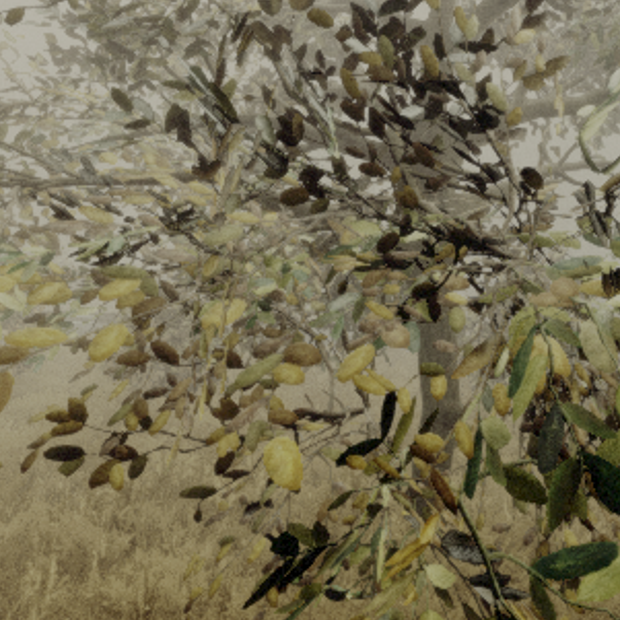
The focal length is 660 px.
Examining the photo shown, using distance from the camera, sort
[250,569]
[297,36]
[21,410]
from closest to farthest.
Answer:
[250,569] < [297,36] < [21,410]

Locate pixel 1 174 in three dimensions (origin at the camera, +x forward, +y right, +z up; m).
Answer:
(6.70, -2.90, 1.37)

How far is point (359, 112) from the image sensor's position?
2505 millimetres

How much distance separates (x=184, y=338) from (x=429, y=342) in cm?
710

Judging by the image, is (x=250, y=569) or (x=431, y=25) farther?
(x=431, y=25)

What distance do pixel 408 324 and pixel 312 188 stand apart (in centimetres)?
65

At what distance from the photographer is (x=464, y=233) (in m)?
2.42

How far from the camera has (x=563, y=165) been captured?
7.93 metres

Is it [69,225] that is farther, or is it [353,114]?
[69,225]

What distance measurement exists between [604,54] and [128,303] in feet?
17.3

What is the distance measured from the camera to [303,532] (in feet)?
11.3

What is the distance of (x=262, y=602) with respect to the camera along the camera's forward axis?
18.0 ft

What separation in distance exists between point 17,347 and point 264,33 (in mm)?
2165

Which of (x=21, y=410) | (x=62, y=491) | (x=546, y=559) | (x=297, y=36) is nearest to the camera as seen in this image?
(x=546, y=559)

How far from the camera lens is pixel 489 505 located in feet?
25.8

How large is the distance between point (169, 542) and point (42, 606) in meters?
1.81

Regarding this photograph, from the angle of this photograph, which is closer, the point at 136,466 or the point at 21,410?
the point at 136,466

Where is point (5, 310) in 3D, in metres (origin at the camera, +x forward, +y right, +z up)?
(7.01, -2.89, 0.09)

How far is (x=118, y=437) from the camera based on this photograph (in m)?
3.14

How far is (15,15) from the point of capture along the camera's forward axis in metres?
3.52

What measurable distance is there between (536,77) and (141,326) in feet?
8.63

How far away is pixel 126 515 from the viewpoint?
6.65 meters

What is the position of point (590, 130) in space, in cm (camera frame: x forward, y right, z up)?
(229, 106, 68)
